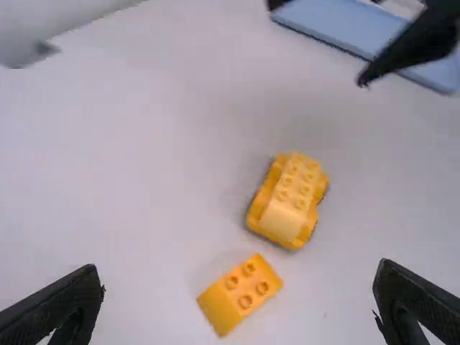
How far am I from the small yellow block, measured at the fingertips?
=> 0.115 metres from the fingertips.
